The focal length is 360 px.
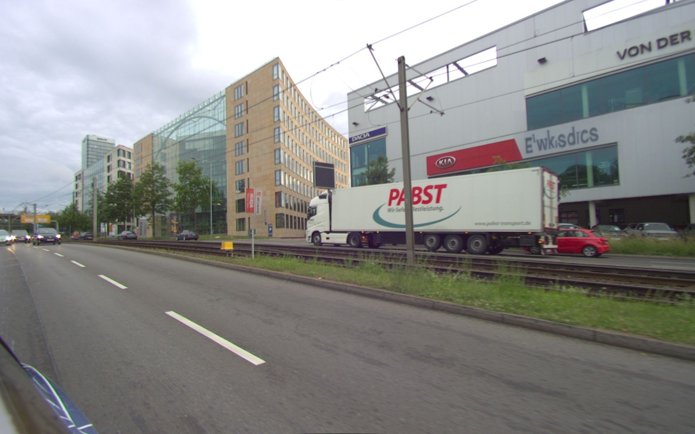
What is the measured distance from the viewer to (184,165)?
54.3 m

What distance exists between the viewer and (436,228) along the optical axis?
1965 cm

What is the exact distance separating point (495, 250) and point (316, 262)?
10005 mm

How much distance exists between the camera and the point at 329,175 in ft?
113

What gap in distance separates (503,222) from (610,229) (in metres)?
5.45

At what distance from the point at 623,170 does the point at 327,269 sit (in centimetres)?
2891

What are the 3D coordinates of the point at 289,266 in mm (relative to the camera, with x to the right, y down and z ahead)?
(-1456, 1355, 9881)

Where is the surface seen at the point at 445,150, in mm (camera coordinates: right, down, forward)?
(10983, -6744, 38318)

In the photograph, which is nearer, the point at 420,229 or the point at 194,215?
the point at 420,229

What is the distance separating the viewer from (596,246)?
17.6 metres

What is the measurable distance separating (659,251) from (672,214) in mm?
24267

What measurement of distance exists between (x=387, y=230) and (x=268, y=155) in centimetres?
4237

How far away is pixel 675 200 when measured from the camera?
3397cm

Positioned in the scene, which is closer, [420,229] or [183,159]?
[420,229]

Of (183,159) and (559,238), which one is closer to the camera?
(559,238)

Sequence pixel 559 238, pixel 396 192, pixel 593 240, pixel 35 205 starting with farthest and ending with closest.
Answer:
pixel 35 205 > pixel 396 192 > pixel 593 240 > pixel 559 238

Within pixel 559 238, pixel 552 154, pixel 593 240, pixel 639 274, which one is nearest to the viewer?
pixel 639 274

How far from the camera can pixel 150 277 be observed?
32.1ft

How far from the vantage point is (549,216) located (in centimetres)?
1585

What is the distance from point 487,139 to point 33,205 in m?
82.4

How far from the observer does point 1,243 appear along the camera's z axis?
110 ft

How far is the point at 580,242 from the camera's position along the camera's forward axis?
17994 millimetres

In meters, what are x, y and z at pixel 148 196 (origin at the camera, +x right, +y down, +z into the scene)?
(-34.49, -3.29, 64.19)
